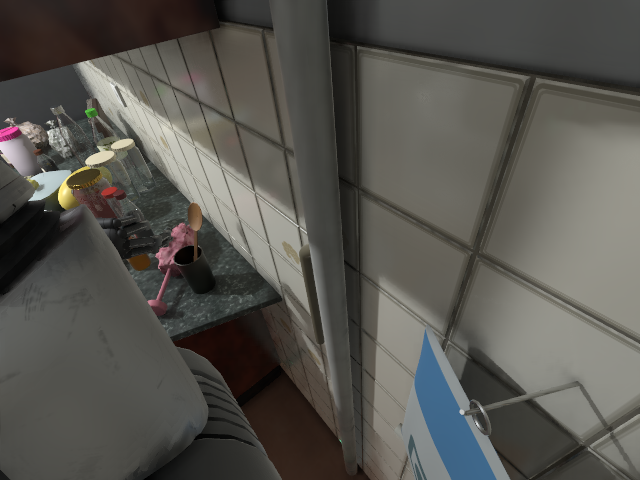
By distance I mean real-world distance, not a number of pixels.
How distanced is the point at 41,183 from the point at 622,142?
1.797 metres

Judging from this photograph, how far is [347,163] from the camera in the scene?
1.249ft

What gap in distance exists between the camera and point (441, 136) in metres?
0.265

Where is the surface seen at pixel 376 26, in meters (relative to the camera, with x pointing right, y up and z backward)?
(0.047, 0.176, -0.270)

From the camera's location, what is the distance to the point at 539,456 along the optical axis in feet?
1.229

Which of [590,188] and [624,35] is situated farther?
[590,188]

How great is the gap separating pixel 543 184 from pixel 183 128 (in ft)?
2.799

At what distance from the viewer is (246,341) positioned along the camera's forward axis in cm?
132.8

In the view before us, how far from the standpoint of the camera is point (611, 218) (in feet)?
0.658

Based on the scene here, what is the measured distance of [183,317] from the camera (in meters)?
0.905

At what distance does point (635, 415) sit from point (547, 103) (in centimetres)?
25.3

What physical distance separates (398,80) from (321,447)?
1526mm

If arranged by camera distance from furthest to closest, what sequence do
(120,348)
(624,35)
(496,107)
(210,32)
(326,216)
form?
(210,32) → (326,216) → (496,107) → (624,35) → (120,348)

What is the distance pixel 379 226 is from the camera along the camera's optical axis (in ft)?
1.291

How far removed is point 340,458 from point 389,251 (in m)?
1.317

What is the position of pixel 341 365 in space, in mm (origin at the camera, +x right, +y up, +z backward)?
(44, -256, -666)

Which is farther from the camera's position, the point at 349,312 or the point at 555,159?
the point at 349,312

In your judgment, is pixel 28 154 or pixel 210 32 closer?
pixel 210 32

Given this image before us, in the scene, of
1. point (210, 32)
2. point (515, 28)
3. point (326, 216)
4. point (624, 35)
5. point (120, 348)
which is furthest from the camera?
point (210, 32)

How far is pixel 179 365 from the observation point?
11.2cm

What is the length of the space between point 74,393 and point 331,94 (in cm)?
30.4

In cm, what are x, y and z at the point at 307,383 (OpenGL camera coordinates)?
(-5.1, -58.0, -132.0)

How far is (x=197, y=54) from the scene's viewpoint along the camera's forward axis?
21.83 inches
